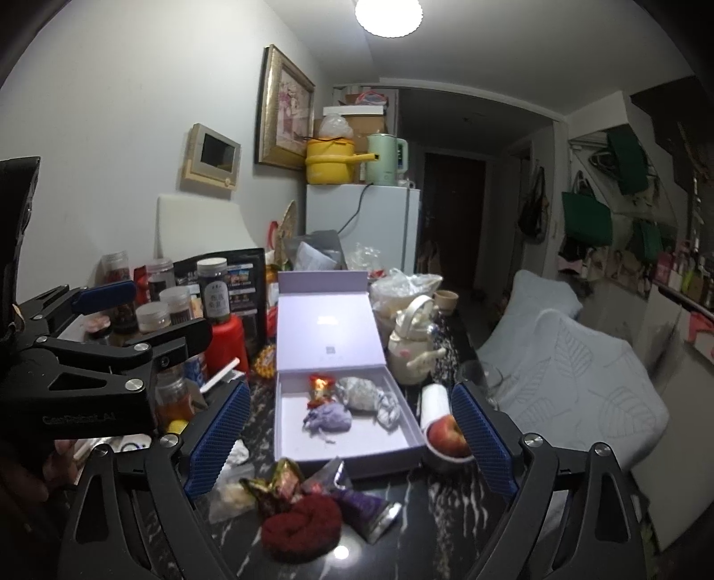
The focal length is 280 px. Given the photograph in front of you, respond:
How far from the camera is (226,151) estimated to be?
66.2 cm

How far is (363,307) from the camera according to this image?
0.671 meters

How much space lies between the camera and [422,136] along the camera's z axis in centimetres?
297.9

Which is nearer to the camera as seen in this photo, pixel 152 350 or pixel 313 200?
pixel 152 350

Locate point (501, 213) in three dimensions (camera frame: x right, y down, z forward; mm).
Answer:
(1959, -1184, 3054)

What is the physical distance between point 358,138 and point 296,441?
132.7cm

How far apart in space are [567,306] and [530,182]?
1.939 metres

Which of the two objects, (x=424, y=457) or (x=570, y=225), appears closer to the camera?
(x=424, y=457)

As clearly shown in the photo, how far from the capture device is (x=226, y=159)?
0.674 metres

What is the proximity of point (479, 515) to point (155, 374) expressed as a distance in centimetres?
43.0

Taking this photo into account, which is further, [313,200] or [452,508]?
[313,200]

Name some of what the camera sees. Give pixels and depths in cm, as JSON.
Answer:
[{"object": "white roll", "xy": [435, 402], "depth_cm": 49.7}, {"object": "purple pouch", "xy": [330, 417], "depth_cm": 44.8}, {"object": "teapot", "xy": [413, 353], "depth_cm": 54.5}, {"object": "apple", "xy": [446, 435], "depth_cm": 35.1}]

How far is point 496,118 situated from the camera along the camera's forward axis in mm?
1742

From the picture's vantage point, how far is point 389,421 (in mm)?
458

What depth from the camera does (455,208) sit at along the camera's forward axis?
359.0 cm

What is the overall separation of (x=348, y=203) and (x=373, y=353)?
81.3cm

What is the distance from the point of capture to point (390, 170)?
1.128 meters

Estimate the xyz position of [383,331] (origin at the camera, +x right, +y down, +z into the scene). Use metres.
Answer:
(0.084, 0.070, 0.708)
